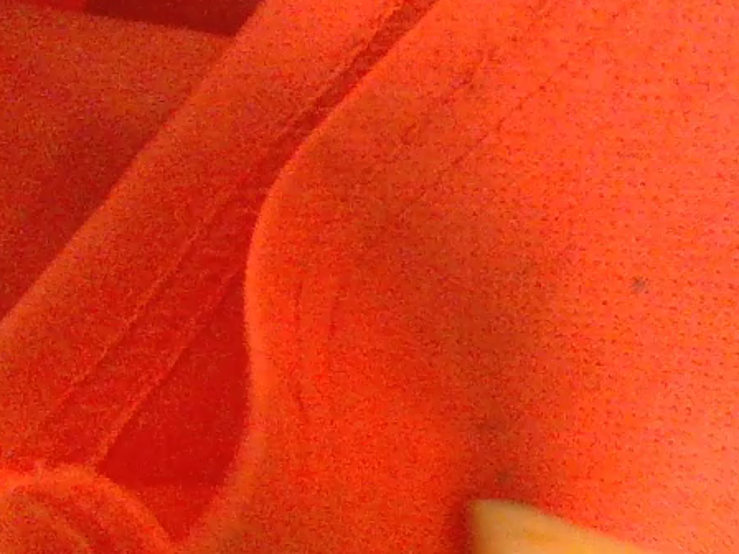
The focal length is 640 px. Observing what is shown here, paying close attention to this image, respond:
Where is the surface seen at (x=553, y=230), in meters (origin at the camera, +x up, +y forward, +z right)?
(0.006, 0.085, 0.024)

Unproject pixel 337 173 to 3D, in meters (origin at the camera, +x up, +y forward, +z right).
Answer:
(0.013, 0.080, -0.004)

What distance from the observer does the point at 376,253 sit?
8.7 cm

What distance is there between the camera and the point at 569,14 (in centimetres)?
7.7

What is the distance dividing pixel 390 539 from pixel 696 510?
0.142ft

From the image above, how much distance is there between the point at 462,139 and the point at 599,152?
1.7 cm

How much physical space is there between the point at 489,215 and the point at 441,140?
0.01 m

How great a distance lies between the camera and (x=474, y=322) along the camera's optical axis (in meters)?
0.09

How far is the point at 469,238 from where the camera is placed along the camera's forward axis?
8.6 centimetres

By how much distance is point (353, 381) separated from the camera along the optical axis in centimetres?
8.7

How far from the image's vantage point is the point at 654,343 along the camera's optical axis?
0.280ft

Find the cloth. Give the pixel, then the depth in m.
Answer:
(527, 185), 0.084 m

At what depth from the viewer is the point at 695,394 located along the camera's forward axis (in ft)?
0.28

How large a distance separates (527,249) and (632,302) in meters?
0.01

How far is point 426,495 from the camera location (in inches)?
3.55
